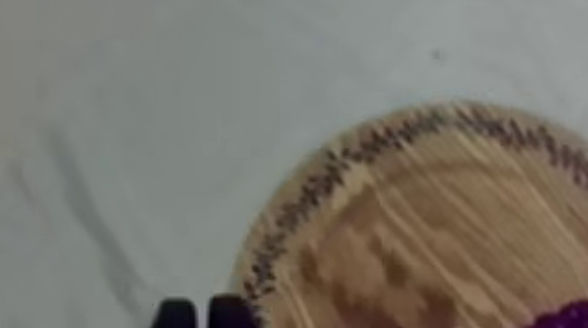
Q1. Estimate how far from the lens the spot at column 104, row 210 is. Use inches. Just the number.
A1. 24.3

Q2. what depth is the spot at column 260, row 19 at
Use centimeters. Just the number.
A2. 68.6

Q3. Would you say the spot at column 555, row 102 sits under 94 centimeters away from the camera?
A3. yes

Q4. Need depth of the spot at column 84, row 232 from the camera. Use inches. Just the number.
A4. 23.9

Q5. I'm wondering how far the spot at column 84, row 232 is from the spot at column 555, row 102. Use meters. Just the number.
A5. 0.416

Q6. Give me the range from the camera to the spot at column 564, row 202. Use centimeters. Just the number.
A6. 51.9

